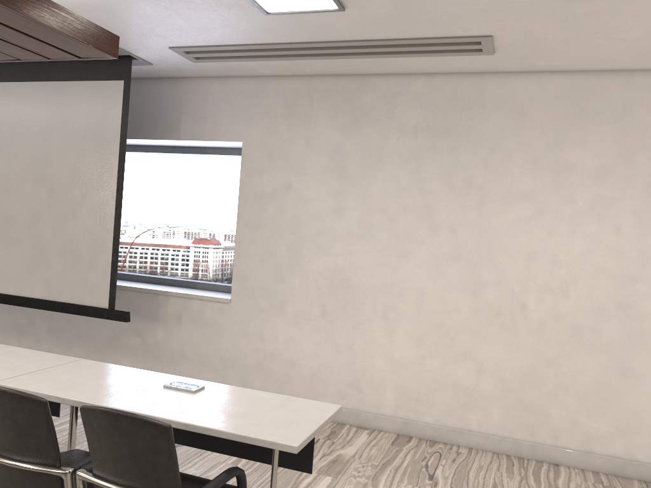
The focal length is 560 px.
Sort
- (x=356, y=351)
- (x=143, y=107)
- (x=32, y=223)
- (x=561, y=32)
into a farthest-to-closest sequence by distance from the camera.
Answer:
1. (x=143, y=107)
2. (x=32, y=223)
3. (x=356, y=351)
4. (x=561, y=32)

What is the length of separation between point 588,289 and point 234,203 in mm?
3255

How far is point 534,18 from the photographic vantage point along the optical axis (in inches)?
130

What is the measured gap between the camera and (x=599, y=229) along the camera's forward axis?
4.14 meters

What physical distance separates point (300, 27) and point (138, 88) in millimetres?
2357

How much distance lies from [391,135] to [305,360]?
204 centimetres

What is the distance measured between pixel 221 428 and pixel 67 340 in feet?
13.4

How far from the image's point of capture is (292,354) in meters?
4.91

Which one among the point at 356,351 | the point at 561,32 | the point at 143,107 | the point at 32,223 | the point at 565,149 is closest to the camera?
the point at 561,32

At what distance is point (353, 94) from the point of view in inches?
187

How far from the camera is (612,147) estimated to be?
13.5 feet

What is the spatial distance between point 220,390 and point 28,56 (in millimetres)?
2205

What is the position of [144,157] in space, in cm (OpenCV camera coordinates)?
(-190, -91, 591)

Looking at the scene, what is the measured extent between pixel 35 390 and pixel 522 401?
3.36 meters

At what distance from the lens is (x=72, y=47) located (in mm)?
3002

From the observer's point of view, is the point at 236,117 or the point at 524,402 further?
the point at 236,117

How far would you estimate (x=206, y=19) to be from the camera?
3.71 metres

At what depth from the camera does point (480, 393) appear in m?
4.40

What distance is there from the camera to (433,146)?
453cm

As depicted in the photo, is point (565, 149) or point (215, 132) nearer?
point (565, 149)

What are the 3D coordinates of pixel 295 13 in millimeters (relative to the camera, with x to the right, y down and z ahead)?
(-185, -1415, 3448)

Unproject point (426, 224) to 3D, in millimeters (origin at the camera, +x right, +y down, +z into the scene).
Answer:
(817, -158, 4541)
